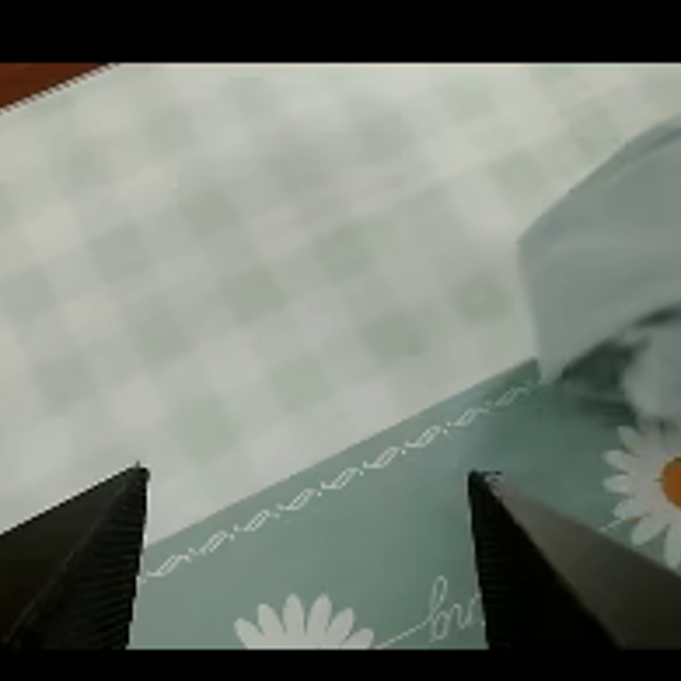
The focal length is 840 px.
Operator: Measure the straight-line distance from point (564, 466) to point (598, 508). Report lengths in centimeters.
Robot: ~3.8 centimeters
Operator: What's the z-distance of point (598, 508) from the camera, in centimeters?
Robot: The camera is 60.7 centimeters from point (598, 508).
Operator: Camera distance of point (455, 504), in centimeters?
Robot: Somewhere near 60.3 centimeters.
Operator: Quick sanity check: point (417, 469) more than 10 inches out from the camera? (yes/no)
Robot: yes
